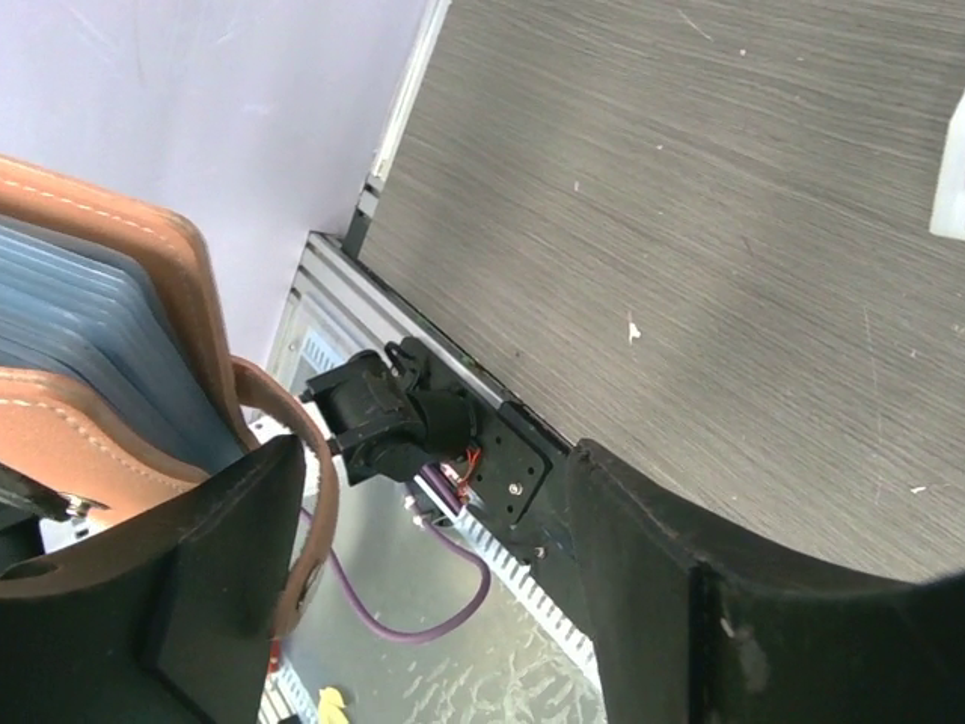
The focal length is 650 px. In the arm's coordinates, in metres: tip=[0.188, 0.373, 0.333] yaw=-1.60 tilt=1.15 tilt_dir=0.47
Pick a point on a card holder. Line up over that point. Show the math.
Card holder: pixel (17, 300)
Spot straight below the gripper: (429, 449)
Offset right in the image ~ 0.017 m, after correcting for the viewing angle (in raw pixels, the point is left of the landing spot)
Offset up in the image ~ 0.023 m
Image right, in the arm's axes = (cos(yaw), sin(yaw)) = (cos(-1.60), sin(-1.60)) = (-0.029, -1.000)
Image up, in the arm's axes = (-sin(yaw), cos(yaw)) = (1.000, -0.029)
Move = offset right * image right + offset up * image up = 0.017 * (-0.029, -1.000) + 0.023 * (1.000, -0.029) = (0.023, -0.018) m
Goal = tip + move = (0.188, 0.373) + (0.023, -0.018) = (0.211, 0.355) m
Distance to move = sqrt(0.023**2 + (-0.018)**2) = 0.029 m
Lined up to begin with (within 0.02 m)? 0.029 >= 0.02, so no
